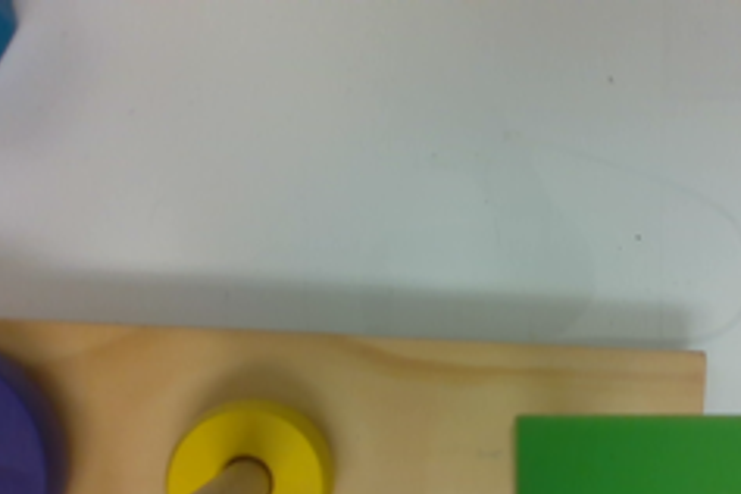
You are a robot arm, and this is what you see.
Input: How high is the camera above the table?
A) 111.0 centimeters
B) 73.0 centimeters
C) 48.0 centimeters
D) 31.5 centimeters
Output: D
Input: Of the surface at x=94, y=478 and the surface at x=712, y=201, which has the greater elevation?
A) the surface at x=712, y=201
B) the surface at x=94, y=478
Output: B
